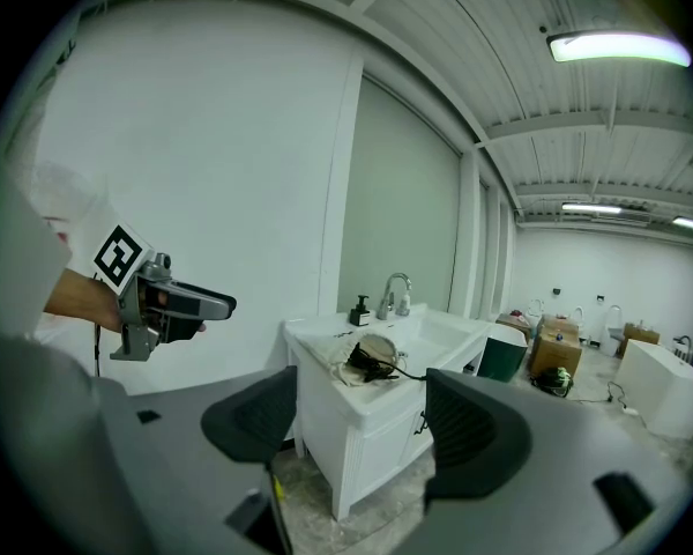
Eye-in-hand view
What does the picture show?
A wide-angle view past two dark gripper jaws shows a white sink cabinet in a white-walled room, with a hand holding another gripper device on the left and boxes in the background.

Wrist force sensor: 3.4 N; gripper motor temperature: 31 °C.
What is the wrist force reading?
3.4 N

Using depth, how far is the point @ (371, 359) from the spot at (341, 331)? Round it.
~13 inches

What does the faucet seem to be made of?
It seems to be made of shiny metal.

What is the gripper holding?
The gripper at the bottom of the view is open and holding nothing.

